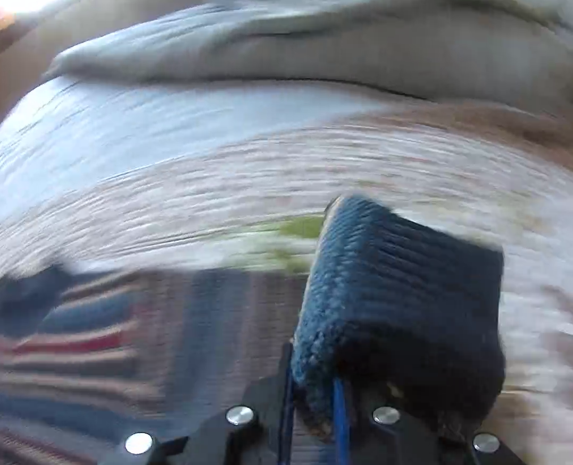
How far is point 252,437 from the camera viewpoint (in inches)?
2.62

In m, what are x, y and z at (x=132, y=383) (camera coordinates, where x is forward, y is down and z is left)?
(0.201, 0.105, 0.114)

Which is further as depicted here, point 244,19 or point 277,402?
point 244,19

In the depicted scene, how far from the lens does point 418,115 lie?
361 millimetres

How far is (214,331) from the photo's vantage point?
220mm

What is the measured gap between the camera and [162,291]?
0.256 metres

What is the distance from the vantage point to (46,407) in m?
0.194

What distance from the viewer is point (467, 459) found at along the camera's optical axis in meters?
0.052

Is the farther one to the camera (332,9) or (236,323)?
(332,9)

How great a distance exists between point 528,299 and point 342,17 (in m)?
0.445

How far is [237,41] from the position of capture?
54.7 centimetres

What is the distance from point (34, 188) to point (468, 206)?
70.5 cm

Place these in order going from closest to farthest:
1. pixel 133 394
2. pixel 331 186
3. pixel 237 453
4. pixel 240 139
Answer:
pixel 237 453 < pixel 133 394 < pixel 331 186 < pixel 240 139

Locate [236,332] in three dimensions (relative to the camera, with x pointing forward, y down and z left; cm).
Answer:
(21.7, 6.8, 3.5)

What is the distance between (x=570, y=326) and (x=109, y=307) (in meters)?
0.383

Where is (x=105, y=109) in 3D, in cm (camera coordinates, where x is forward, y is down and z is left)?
(66.2, -30.5, 43.3)

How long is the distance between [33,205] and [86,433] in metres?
0.461

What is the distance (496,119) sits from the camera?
0.338 meters

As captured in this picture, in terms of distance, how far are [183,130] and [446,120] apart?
373 mm

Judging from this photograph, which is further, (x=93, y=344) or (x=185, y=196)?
(x=185, y=196)

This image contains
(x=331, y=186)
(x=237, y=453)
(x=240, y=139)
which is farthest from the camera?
(x=240, y=139)

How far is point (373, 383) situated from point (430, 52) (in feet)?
1.409

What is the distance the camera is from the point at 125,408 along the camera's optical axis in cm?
18.8
